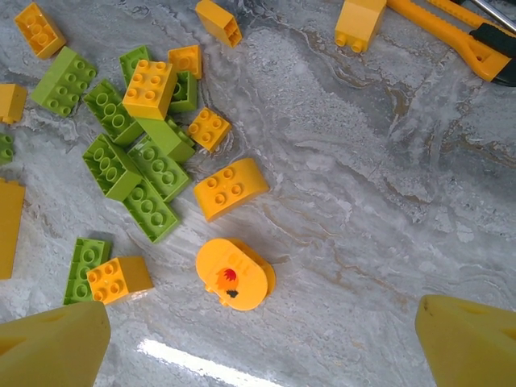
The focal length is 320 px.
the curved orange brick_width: 3.2 centimetres
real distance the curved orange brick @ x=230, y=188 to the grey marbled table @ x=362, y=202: 11.0 centimetres
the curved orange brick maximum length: 6.0 centimetres
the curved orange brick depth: 26.3 centimetres
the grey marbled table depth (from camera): 26.1 centimetres
